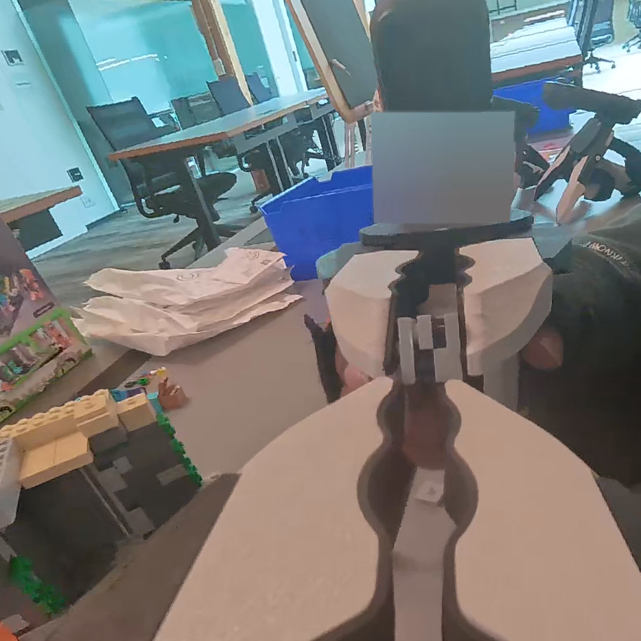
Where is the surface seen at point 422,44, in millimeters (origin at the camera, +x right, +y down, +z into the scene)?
(42, -101, 229)

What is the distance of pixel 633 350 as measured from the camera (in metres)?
0.309

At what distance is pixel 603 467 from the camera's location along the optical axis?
26.7 cm

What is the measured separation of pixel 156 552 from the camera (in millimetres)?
80

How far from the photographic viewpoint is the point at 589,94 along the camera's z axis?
0.729 metres

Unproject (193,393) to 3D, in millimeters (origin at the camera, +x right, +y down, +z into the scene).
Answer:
(-112, 74, 541)

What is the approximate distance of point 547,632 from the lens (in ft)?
0.191

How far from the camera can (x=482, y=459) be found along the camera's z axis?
0.092 m

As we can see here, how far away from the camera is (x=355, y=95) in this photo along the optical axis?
115.4 centimetres

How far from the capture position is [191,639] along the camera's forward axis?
2.56 inches

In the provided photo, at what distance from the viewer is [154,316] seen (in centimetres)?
68.4
